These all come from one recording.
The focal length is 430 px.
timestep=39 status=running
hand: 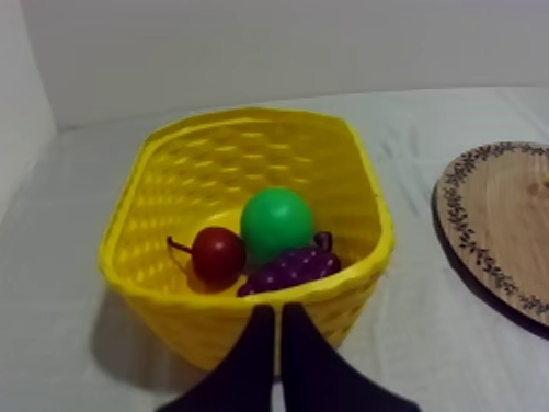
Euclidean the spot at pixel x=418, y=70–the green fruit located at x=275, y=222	47.3 cm.
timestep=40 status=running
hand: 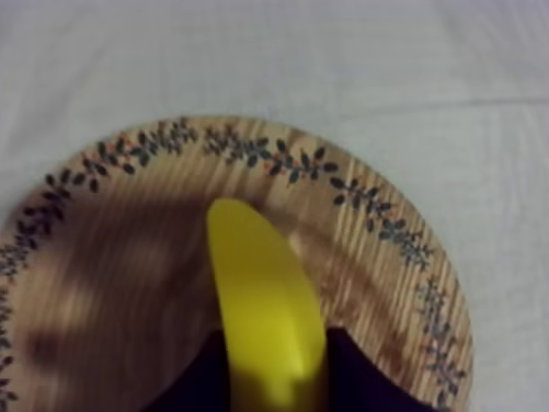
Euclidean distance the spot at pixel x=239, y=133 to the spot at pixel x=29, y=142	14.6 cm.
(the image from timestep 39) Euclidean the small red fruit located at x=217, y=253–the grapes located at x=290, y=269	7.8 cm.
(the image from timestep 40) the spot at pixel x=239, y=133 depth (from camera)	25.7 cm.
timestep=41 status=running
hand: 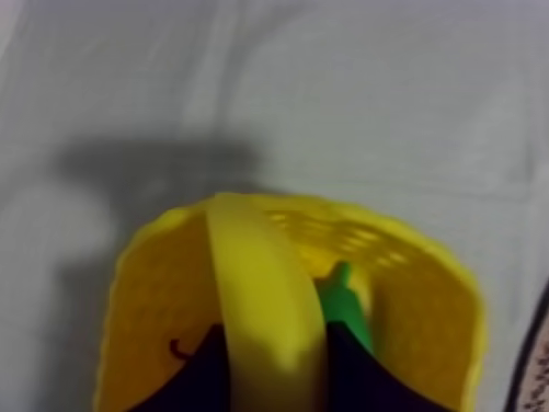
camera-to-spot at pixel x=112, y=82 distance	35.7 cm.
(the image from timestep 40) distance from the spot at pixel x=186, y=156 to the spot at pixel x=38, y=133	10.9 cm.
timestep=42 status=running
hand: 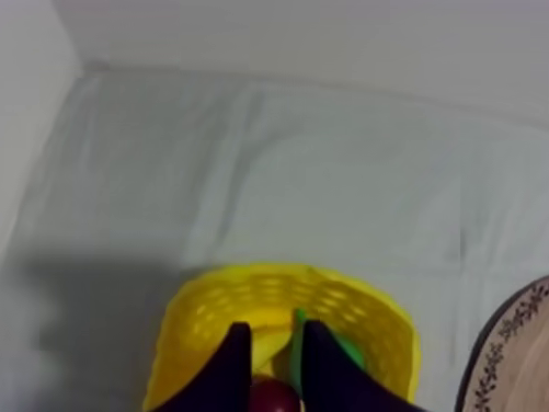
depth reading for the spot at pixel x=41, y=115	50.6 cm.
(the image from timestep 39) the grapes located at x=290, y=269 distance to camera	31.9 cm.
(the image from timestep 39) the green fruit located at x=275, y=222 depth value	36.0 cm.
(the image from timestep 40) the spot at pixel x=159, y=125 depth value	25.4 cm.
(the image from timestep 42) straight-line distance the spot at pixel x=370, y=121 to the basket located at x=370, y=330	26.1 cm.
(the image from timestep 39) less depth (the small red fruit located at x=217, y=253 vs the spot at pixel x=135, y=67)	The small red fruit located at x=217, y=253.
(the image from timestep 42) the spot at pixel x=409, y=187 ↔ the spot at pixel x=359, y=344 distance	18.5 cm.
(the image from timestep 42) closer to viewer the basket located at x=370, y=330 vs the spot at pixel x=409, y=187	The basket located at x=370, y=330.
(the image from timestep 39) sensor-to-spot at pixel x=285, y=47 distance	65.4 cm.
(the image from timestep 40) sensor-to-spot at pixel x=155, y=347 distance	23.7 cm.
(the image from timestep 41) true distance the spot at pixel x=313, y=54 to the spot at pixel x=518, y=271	24.5 cm.
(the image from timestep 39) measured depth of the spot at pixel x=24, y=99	59.5 cm.
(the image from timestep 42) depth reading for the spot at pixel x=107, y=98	52.7 cm.
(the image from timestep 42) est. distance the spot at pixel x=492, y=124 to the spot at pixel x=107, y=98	51.1 cm.
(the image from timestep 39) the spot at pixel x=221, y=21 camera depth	62.5 cm.
